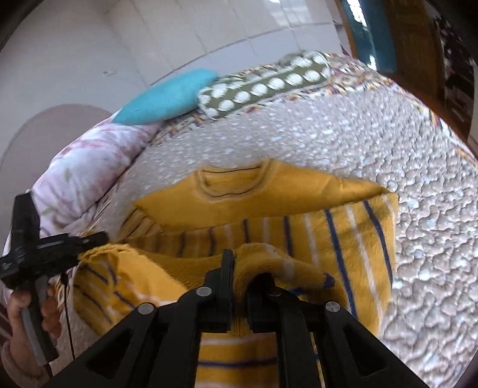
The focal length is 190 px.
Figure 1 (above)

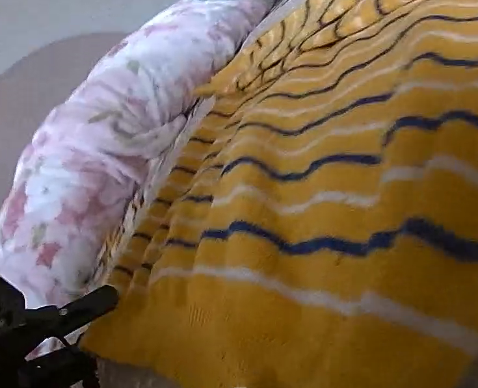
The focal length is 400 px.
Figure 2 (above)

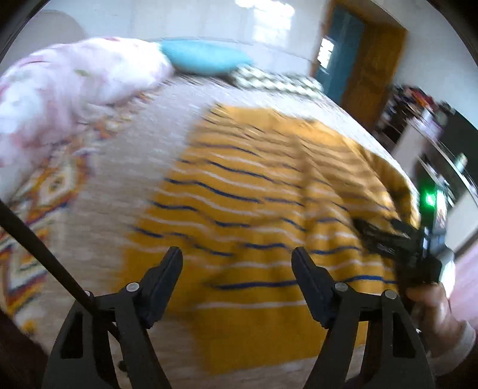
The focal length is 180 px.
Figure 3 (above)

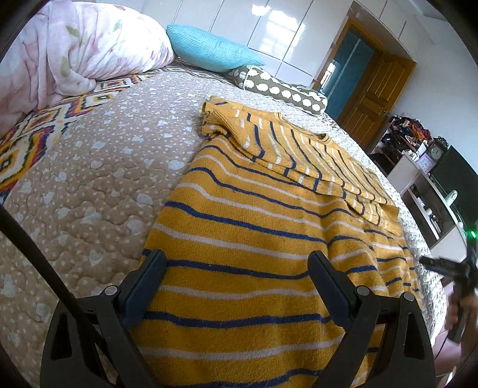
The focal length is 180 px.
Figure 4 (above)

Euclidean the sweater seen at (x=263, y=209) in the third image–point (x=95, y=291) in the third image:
8.7 in.
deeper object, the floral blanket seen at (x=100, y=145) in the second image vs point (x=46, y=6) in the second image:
Point (x=46, y=6) in the second image.
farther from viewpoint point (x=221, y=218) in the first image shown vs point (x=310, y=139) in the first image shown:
Point (x=310, y=139) in the first image shown.
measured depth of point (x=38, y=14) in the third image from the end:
62.5 in.
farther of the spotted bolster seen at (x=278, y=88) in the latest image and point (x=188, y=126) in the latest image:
The spotted bolster seen at (x=278, y=88) in the latest image.
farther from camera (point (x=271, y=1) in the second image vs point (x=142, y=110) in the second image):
Point (x=271, y=1) in the second image.
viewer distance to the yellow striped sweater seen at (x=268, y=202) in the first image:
8.4 in.
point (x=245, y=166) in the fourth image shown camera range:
8.4 in.
